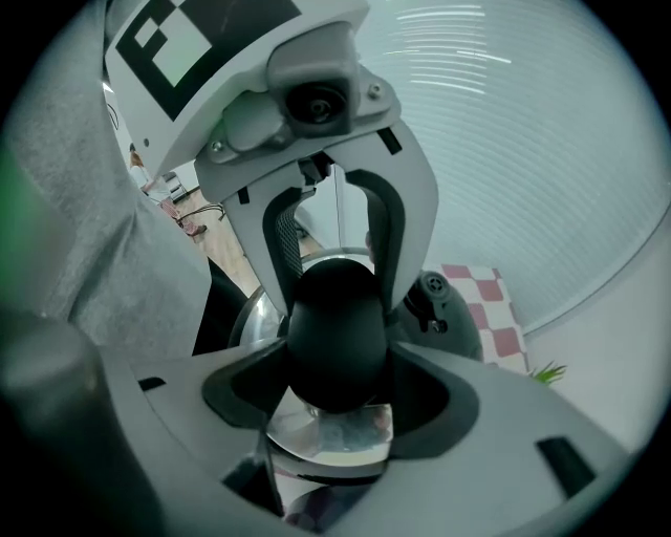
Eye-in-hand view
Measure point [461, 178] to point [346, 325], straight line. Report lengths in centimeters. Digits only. 50.1
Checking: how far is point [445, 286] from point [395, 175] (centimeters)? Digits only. 9.0
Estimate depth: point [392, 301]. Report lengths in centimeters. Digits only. 11.3
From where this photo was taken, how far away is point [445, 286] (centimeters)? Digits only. 11.0
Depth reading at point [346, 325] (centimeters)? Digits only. 8.7
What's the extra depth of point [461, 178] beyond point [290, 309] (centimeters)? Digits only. 22.5
